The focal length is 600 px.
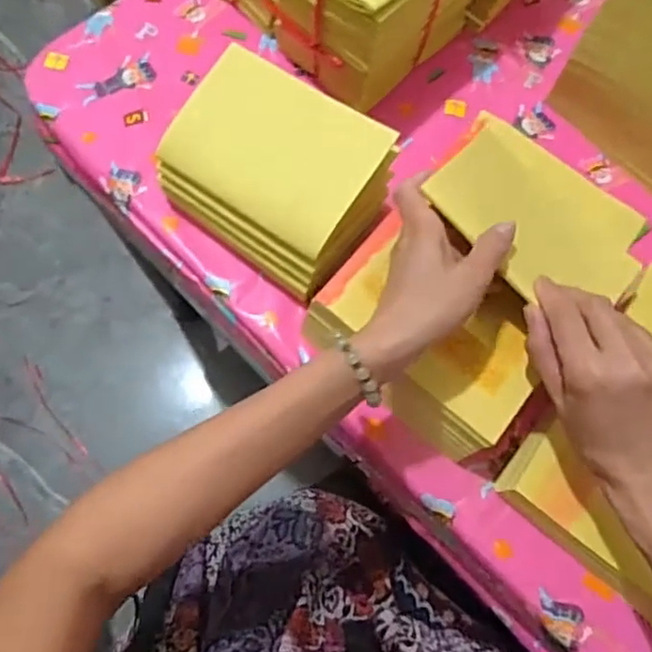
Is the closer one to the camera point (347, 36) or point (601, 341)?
point (601, 341)

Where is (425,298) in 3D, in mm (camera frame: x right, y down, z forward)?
(61, -18, 369)

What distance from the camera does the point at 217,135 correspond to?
1.549 feet

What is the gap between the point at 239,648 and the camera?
18.17 inches

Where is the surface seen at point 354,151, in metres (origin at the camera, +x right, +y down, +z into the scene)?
(0.023, -0.143, 0.476)

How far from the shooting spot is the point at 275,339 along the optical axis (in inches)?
20.10

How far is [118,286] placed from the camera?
1287 mm

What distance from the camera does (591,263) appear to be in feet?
1.472

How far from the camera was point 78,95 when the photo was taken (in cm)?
55.9

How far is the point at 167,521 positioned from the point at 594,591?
1.062 ft

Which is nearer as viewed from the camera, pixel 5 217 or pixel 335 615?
pixel 335 615

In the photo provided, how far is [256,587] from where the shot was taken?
533mm

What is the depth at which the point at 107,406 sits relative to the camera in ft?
4.063

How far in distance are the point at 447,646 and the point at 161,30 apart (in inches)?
26.00

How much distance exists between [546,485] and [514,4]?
49.9cm

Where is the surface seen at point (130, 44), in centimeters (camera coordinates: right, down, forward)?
(-19.7, -28.4, 57.3)

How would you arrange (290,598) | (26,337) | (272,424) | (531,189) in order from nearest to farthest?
(272,424) → (531,189) → (290,598) → (26,337)

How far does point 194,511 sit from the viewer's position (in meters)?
0.345

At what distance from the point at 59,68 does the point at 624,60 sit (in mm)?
522

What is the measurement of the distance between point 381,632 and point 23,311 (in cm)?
99.8

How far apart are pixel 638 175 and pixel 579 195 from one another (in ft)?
0.509

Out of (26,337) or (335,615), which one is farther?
(26,337)

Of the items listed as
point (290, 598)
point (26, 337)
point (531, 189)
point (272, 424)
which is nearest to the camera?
point (272, 424)
